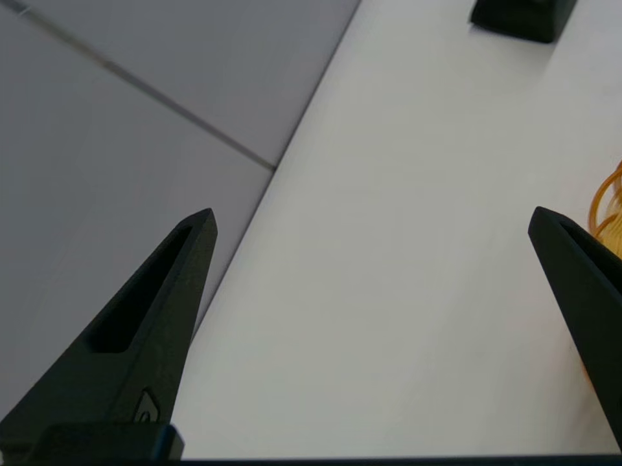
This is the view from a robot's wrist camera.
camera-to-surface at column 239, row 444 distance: 36.3 cm
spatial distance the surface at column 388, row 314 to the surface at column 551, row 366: 11.9 cm
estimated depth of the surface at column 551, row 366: 25.6 cm
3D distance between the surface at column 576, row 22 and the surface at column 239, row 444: 43.9 cm
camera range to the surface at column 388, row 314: 32.3 cm
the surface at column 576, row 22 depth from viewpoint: 30.3 cm
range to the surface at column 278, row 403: 35.4 cm
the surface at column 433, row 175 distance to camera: 33.4 cm
